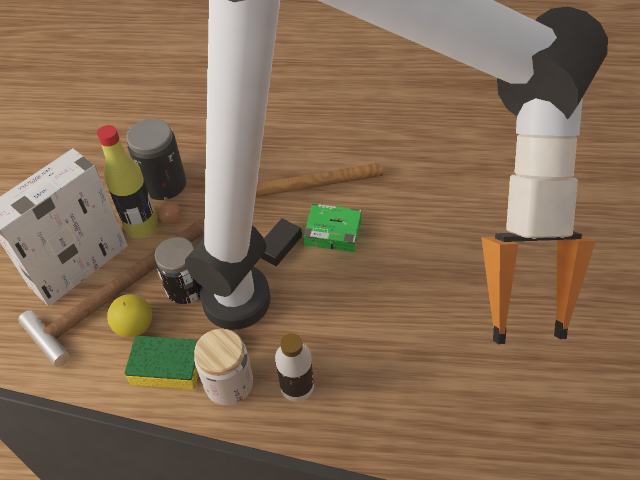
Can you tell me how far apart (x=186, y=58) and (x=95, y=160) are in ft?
1.097

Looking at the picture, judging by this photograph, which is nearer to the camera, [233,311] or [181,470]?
[181,470]

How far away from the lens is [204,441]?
0.505m

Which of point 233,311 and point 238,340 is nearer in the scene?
point 238,340

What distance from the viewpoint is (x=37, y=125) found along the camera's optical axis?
145.3 centimetres

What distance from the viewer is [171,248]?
1.121m

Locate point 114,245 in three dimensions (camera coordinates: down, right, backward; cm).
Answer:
(0.9, -35.2, -122.8)

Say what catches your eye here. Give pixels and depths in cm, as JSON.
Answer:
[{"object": "jar", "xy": [157, 158], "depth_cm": 122.9}, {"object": "block", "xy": [281, 241], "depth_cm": 121.9}]

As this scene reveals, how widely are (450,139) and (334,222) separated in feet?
1.048

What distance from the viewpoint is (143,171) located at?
1255mm

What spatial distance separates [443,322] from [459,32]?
1.902ft

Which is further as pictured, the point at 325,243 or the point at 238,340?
the point at 325,243

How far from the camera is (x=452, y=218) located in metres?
1.269

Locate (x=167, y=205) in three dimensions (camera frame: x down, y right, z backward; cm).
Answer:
(-6.1, -26.8, -125.8)

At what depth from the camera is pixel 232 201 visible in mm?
896

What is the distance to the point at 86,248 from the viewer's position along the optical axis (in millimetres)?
1179

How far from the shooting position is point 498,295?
0.772 metres

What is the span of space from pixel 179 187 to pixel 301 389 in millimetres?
474
